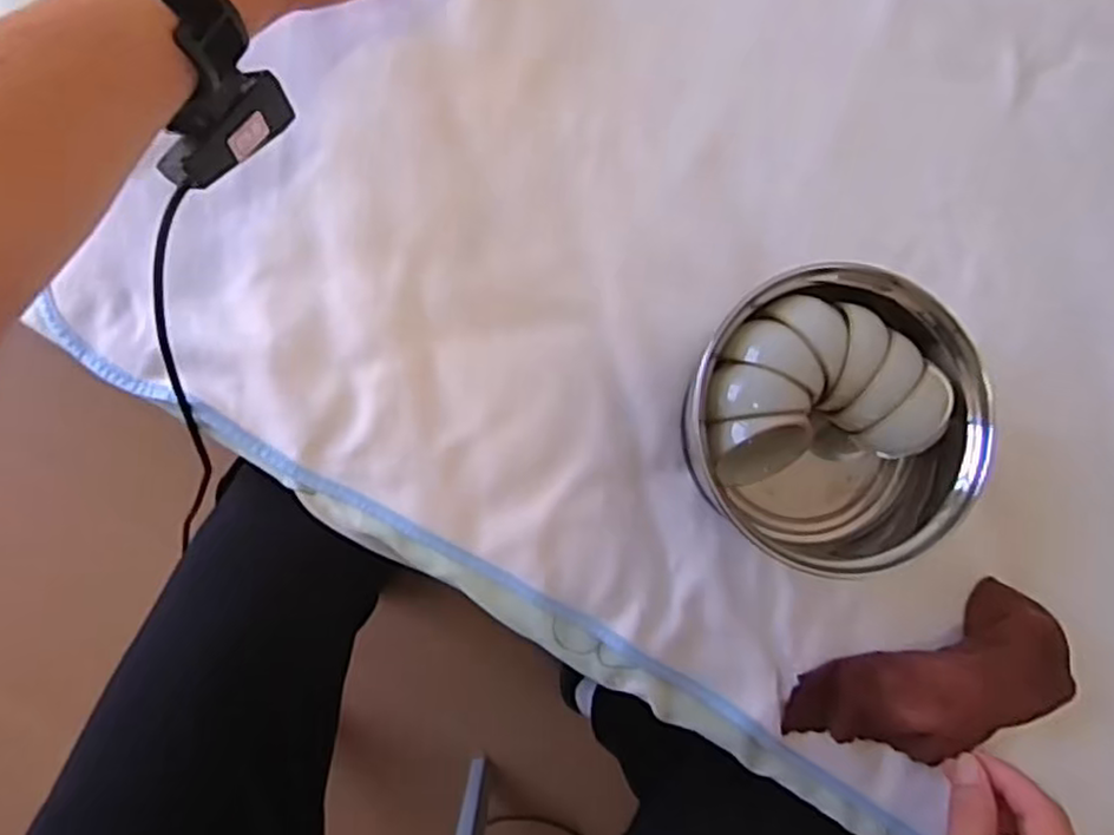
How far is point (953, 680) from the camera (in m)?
0.480
